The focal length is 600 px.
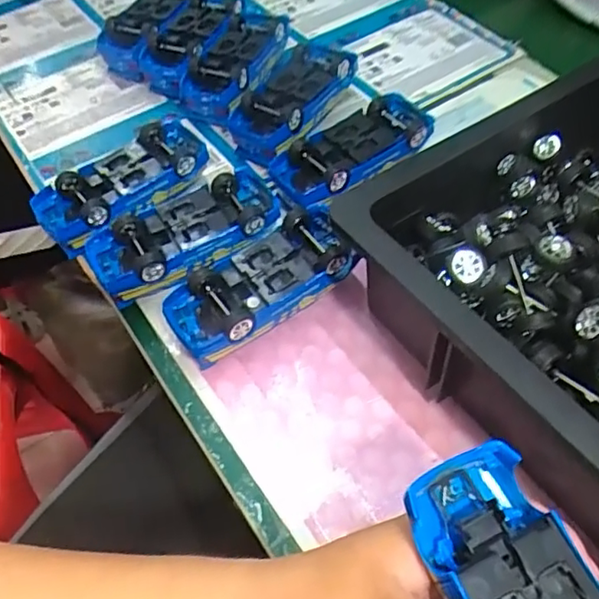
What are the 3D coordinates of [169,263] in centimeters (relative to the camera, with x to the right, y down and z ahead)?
(-8.5, -2.3, 39.2)

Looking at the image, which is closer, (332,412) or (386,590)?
(386,590)

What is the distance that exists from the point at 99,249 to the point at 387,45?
40.9 centimetres

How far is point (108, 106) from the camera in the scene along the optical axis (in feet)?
1.874

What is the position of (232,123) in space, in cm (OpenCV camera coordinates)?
(-5.7, -14.9, 51.0)

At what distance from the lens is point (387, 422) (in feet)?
1.178

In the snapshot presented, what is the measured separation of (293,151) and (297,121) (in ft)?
0.130

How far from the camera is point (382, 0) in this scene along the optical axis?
0.747 meters

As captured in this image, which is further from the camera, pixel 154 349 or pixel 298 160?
pixel 298 160

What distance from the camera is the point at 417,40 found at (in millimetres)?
654

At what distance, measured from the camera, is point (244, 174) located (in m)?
0.445

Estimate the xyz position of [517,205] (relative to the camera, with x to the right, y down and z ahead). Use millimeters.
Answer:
(142, -61, 393)

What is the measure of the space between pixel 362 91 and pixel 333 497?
42.0 cm

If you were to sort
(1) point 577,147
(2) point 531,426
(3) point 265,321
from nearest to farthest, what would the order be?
(2) point 531,426 → (3) point 265,321 → (1) point 577,147

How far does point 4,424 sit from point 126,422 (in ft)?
0.755

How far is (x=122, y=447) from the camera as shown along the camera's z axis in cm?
48.5

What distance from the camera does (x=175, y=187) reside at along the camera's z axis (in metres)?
0.461

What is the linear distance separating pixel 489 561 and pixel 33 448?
1091 millimetres

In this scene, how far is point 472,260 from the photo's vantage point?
1.027 feet

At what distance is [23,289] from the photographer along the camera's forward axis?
1209 mm

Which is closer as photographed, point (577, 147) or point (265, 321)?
point (265, 321)

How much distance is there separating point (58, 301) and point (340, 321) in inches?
37.78

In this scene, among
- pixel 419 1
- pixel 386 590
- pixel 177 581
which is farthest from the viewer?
pixel 419 1
